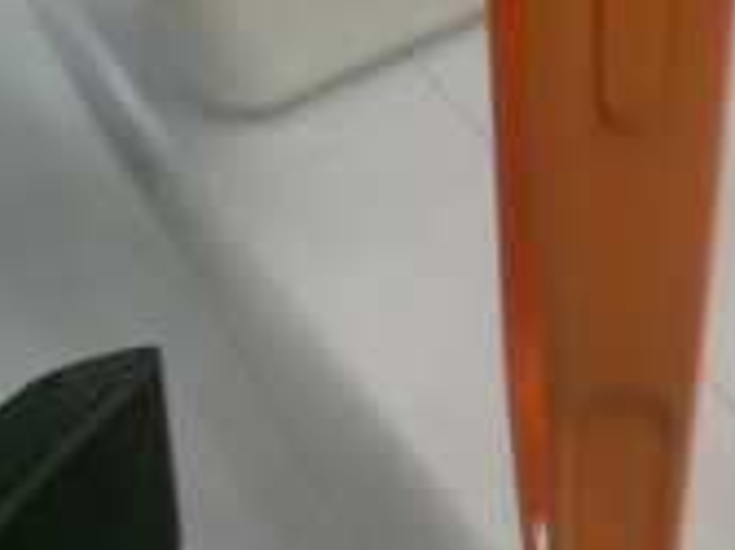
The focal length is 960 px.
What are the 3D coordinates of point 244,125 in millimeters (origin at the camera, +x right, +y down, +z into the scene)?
(-36, -45, 305)

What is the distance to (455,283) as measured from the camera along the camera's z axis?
25.5 centimetres

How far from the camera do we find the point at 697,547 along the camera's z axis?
0.653ft

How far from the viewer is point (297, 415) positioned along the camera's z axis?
240 millimetres

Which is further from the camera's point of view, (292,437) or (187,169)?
(187,169)

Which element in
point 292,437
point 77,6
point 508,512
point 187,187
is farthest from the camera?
point 77,6

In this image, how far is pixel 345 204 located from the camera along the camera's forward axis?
27.9 cm

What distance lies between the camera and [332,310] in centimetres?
25.7

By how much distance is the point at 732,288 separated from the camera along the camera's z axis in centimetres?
23.7

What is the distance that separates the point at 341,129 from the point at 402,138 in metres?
0.02

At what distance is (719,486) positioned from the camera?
0.21 meters

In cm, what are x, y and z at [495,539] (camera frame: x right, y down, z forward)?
(2.9, 6.0, 21.0)

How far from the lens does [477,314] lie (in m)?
0.25

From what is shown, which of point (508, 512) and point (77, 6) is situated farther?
point (77, 6)

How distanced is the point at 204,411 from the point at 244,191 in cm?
7.3

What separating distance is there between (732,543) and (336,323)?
11.4 centimetres

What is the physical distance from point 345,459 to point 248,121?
12.3 centimetres

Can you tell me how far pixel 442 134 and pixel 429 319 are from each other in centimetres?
6.6

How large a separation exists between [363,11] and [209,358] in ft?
0.36

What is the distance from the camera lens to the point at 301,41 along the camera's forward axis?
0.941 feet

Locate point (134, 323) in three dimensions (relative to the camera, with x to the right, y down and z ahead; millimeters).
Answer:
(-61, 14, 268)

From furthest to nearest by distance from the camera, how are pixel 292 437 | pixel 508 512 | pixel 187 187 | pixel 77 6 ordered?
pixel 77 6 → pixel 187 187 → pixel 292 437 → pixel 508 512

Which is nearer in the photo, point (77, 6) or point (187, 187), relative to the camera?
point (187, 187)
